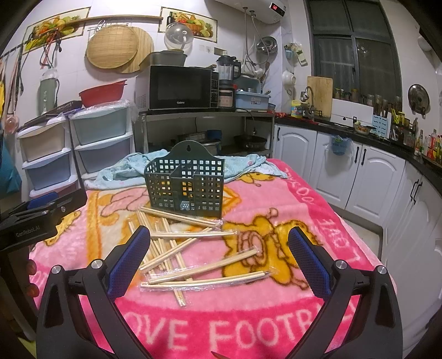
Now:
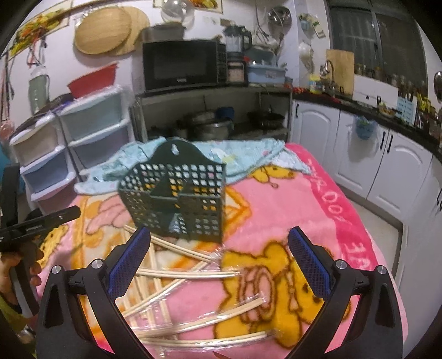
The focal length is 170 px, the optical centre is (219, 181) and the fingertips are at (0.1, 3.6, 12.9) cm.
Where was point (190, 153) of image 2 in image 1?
[199, 151]
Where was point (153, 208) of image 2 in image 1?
[171, 187]
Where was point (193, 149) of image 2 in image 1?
[201, 148]
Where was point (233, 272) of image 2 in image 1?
[232, 232]
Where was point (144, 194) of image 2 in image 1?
[166, 176]
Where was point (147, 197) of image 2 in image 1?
[168, 178]
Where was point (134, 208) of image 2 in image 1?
[154, 189]
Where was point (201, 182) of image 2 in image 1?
[206, 173]
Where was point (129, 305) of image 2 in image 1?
[148, 260]
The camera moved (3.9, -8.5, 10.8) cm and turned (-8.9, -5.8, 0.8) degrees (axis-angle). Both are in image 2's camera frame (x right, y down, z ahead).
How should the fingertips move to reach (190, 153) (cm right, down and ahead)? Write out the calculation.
In image 1: (199, 151)
Lens distortion: small
Corrected for the turn = (199, 151) rotated by (8.9, 5.8, -0.8) degrees = (215, 123)
Parallax in y = 123 − 153 = -30 px
Pixels from centre = 123 − 181 = -58 px
Depth = (focal length × move down − pixels from centre × move ahead) / parallax = (170 × (-8.5) − (-58) × 10.8) / (-30) = (-1445 − (-626.4)) / (-30) = -818.6 / (-30) = 27.3 cm
Right of the camera ≈ -4.7 cm
Down from the camera ≈ -4.6 cm
From the fingertips = (right, down, depth) − fingertips = (-4.7, -4.6, 27.3) − (0.1, 3.6, 12.9) = (-4.8, -8.2, 14.4) cm
Would the fingertips close on that exact spot? no
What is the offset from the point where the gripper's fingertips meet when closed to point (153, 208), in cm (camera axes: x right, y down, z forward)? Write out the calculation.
In image 1: (171, 187)
Lens distortion: small
Corrected for the turn = (171, 187) rotated by (8.9, 5.8, -0.8) degrees = (189, 161)
Parallax in y = 161 − 208 = -47 px
Pixels from centre = 161 − 181 = -20 px
Depth = (focal length × move down − pixels from centre × move ahead) / parallax = (170 × (-8.5) − (-20) × 10.8) / (-47) = (-1445 − (-216)) / (-47) = -1229 / (-47) = 26.1 cm
Right of the camera ≈ -10.7 cm
Down from the camera ≈ 4.3 cm
From the fingertips = (right, down, depth) − fingertips = (-10.7, 4.3, 26.1) − (0.1, 3.6, 12.9) = (-10.8, 0.7, 13.2) cm
Would the fingertips close on that exact spot? no
